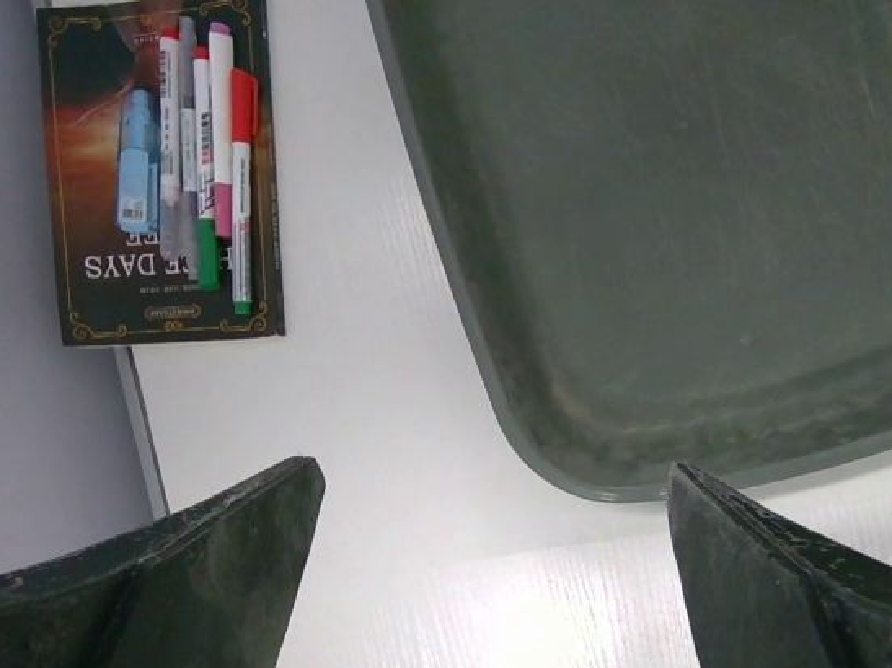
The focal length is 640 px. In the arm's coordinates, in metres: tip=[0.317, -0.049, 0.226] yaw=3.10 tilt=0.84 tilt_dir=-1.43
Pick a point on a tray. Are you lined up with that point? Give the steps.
Tray: at (737, 227)
Going straight down, the gripper lands at: (600, 410)
Error right in the picture ~ 0.071 m
Error up in the picture ~ 0.097 m
Picture right, in the arm's axes = (cos(yaw), sin(yaw)) = (cos(3.10), sin(3.10)) = (-0.999, 0.042)
Picture up, in the arm's axes = (-sin(yaw), cos(yaw)) = (-0.042, -0.999)
Move = error right * picture right + error up * picture up = 0.071 * (-0.999, 0.042) + 0.097 * (-0.042, -0.999) = (-0.075, -0.094) m
Goal = tip + move = (0.317, -0.049) + (-0.075, -0.094) = (0.242, -0.143) m
Length of the move = sqrt((-0.075)**2 + (-0.094)**2) = 0.120 m
Lined up (within 0.02 m)? 0.120 >= 0.02, so no
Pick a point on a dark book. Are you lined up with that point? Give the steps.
Dark book: at (124, 294)
Going straight down, the gripper lands at: (600, 410)
Error right in the picture ~ -0.300 m
Error up in the picture ~ 0.070 m
Picture right, in the arm's axes = (cos(yaw), sin(yaw)) = (cos(3.10), sin(3.10)) = (-0.999, 0.042)
Picture up, in the arm's axes = (-sin(yaw), cos(yaw)) = (-0.042, -0.999)
Move = error right * picture right + error up * picture up = -0.300 * (-0.999, 0.042) + 0.070 * (-0.042, -0.999) = (0.297, -0.083) m
Goal = tip + move = (0.317, -0.049) + (0.297, -0.083) = (0.614, -0.132) m
Length of the move = sqrt(0.297**2 + (-0.083)**2) = 0.308 m
Lined up (within 0.02 m)? 0.308 >= 0.02, so no
